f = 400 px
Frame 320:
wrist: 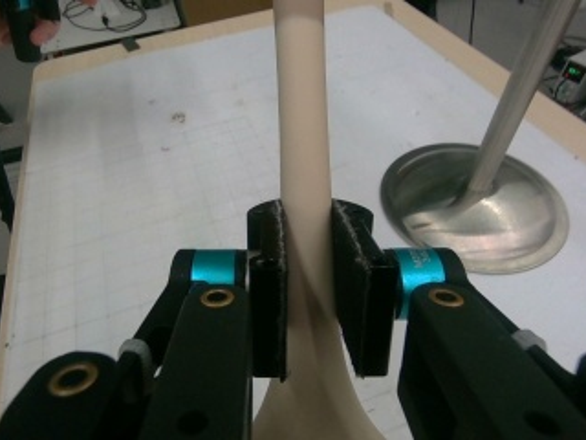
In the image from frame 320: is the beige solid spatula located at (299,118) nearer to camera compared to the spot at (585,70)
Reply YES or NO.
YES
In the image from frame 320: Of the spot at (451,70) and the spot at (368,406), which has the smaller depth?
the spot at (368,406)
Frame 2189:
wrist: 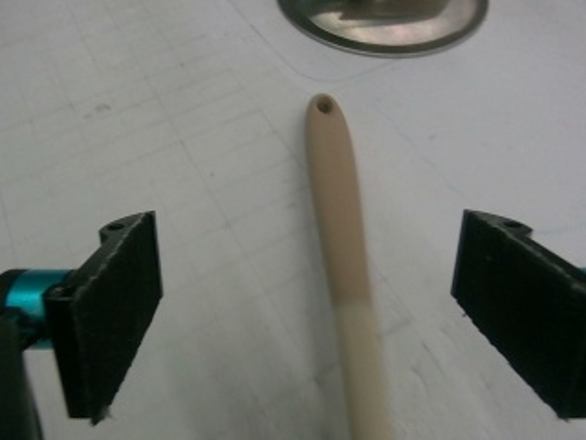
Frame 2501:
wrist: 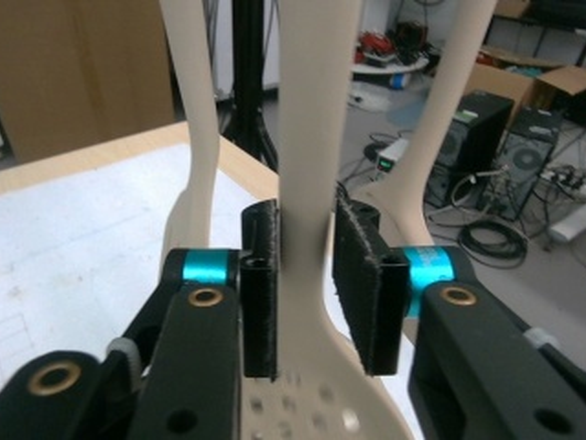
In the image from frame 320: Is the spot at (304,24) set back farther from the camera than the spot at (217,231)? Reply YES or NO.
NO
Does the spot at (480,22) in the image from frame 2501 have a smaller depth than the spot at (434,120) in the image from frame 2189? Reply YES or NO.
YES
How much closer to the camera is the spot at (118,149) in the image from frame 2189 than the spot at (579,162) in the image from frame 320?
170 mm
